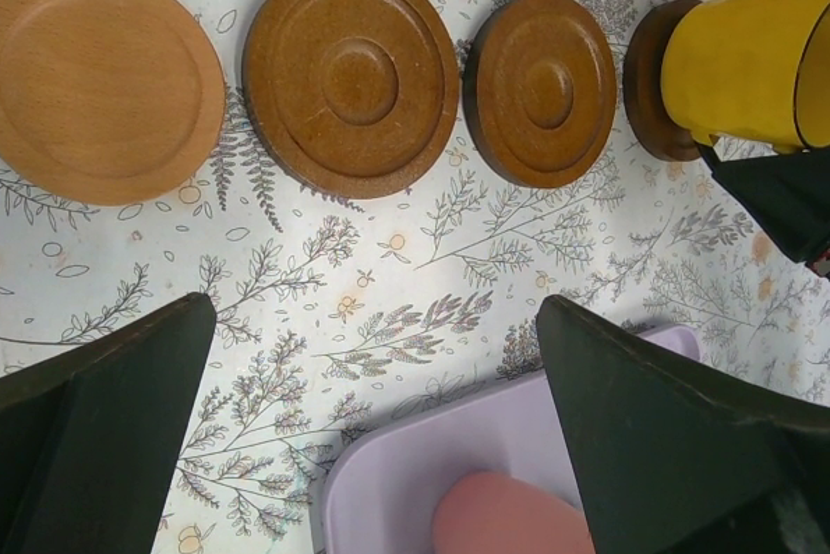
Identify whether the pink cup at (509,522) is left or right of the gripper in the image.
Right
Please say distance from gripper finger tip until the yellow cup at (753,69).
10.7 inches
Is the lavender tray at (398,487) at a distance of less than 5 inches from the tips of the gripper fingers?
Nope
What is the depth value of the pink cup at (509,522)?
10.6 inches
